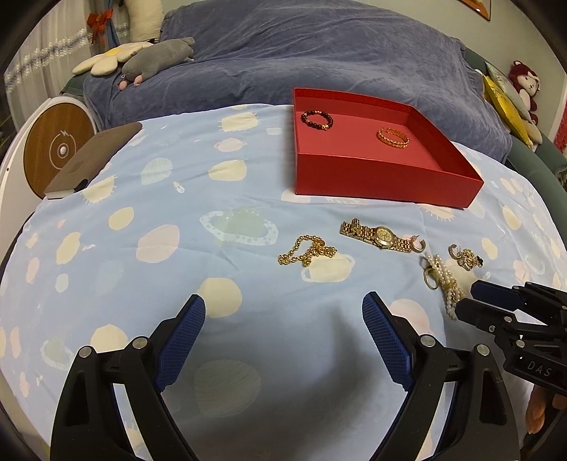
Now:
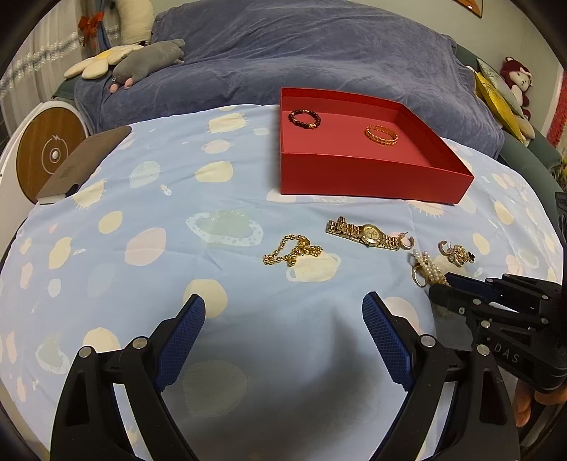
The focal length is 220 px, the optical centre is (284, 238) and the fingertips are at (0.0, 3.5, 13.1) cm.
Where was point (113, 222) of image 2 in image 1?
[124, 218]
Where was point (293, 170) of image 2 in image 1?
[308, 171]
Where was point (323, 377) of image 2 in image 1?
[329, 377]
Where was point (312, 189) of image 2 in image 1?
[326, 190]
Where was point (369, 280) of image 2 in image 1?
[381, 281]
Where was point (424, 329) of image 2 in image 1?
[431, 331]
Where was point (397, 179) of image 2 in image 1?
[409, 182]
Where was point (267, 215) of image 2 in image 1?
[282, 214]
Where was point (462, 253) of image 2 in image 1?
[471, 257]
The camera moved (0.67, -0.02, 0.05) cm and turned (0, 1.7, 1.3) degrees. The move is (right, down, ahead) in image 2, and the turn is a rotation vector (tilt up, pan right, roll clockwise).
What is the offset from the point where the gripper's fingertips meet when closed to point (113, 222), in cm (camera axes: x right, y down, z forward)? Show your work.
In image 1: (124, 218)
Lens distortion: too large to triangulate
Depth by eye ≈ 18.9 cm
Right of the camera ≈ -19.0 cm
Down from the camera ≈ -1.8 cm
From the fingertips = (right, down, depth) − fingertips = (-19.0, -1.8, 18.9) − (0.0, 3.5, 13.1) = (-19.0, -5.3, 5.8) cm
Between the fingers? no
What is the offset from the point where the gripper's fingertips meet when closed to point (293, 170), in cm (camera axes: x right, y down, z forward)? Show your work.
In image 1: (308, 171)
Lens distortion: small
Without the rotation = (308, 171) rotated by (0, -1.7, -1.3) degrees = (300, 171)
Parallax in x = 300 − 293 = 7 px, too small to triangulate
Depth by eye ≈ 19.6 cm
Right of the camera ≈ 0.8 cm
Down from the camera ≈ -6.3 cm
From the fingertips = (right, down, depth) − fingertips = (0.8, -6.3, 19.6) − (0.0, 3.5, 13.1) = (0.8, -9.8, 6.5) cm
Between the fingers? no
